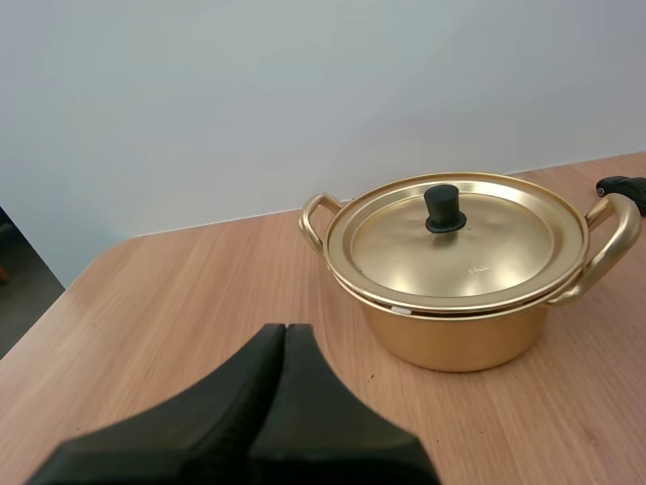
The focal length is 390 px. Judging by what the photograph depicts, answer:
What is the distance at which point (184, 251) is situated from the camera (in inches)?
18.49

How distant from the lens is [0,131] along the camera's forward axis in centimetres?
44.9

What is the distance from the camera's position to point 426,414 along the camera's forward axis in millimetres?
234

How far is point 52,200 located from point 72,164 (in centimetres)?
6.5

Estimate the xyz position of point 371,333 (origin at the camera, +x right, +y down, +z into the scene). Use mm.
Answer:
(32, 70, 299)

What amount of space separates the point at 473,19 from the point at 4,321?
1798 mm

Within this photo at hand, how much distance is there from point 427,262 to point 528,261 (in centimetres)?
5.7

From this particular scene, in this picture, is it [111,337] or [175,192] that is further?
[175,192]

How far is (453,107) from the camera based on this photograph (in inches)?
17.07

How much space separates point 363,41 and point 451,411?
1.146 feet

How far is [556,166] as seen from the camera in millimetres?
466

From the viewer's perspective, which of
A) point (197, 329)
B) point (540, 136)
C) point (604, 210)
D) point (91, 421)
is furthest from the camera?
point (540, 136)

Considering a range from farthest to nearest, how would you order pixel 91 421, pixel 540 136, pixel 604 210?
pixel 540 136 → pixel 91 421 → pixel 604 210

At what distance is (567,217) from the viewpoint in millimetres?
251

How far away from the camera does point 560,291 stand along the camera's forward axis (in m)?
0.210

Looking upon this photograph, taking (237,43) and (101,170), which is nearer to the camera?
(237,43)

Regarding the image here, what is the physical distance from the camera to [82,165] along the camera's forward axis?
0.473 m

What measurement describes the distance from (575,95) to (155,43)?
0.450 metres

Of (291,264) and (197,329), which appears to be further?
(291,264)

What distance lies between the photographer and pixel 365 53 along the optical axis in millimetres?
404

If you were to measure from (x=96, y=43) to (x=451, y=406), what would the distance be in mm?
466

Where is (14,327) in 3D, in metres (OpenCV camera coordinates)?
(-1.140, 0.312, 1.404)

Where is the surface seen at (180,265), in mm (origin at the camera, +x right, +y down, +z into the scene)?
(-170, 27, 443)
